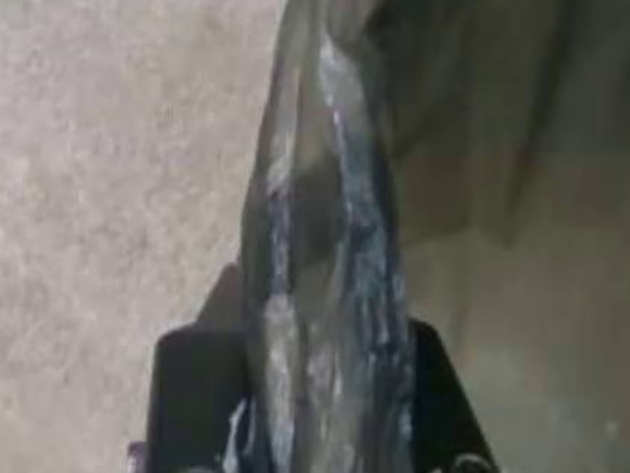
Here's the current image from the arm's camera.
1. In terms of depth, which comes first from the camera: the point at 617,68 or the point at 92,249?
point at 617,68
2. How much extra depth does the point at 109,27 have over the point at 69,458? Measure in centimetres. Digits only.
9
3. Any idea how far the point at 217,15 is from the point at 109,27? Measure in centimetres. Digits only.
6
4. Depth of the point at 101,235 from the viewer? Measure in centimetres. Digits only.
34
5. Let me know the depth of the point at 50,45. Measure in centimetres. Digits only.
37
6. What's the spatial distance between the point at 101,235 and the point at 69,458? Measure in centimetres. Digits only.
8
